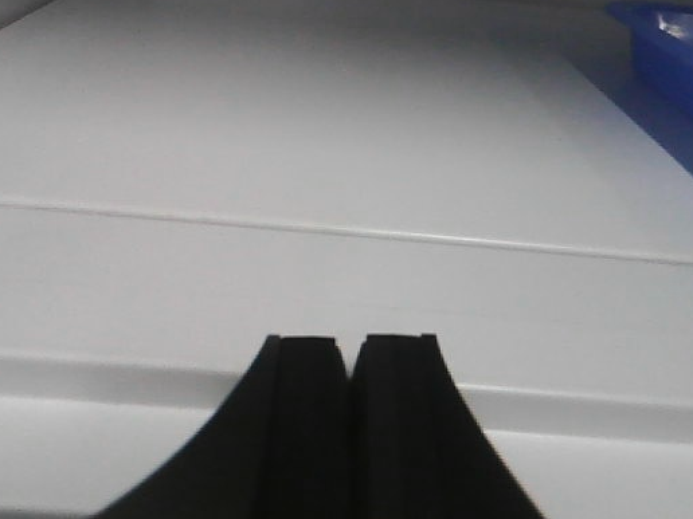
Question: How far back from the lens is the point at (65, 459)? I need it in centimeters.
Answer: 12.1 cm.

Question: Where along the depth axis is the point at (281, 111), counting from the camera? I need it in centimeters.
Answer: 26.3 cm.

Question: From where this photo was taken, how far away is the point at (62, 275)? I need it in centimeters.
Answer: 16.0 cm.

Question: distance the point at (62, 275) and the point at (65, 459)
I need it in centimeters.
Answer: 5.3 cm.

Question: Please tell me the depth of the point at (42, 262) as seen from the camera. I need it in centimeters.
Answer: 16.3 cm.

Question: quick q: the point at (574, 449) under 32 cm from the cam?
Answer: Yes.

